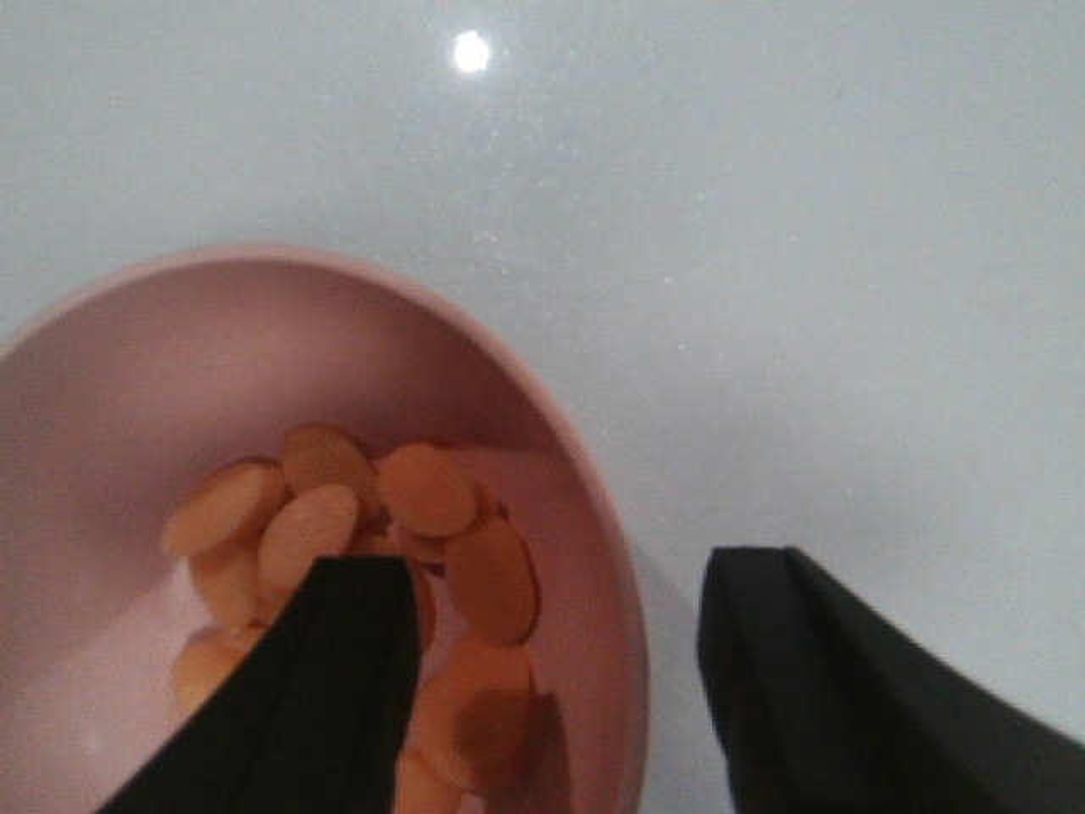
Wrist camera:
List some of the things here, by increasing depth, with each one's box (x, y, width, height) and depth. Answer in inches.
pink bowl: [0, 246, 648, 568]; 6.2 in
orange carrot slice: [412, 638, 120, 154]; 6.4 in
orange carrot slice: [446, 516, 93, 128]; 6.5 in
orange carrot slice: [378, 443, 98, 93]; 6.7 in
orange carrot slice: [388, 524, 58, 44]; 6.9 in
orange carrot slice: [258, 483, 100, 124]; 6.9 in
orange carrot slice: [407, 561, 29, 92]; 7.0 in
orange carrot slice: [346, 531, 57, 25]; 7.0 in
orange carrot slice: [173, 638, 71, 76]; 7.0 in
orange carrot slice: [161, 461, 126, 95]; 7.1 in
orange carrot slice: [188, 541, 70, 88]; 7.1 in
orange carrot slice: [281, 422, 100, 100]; 7.1 in

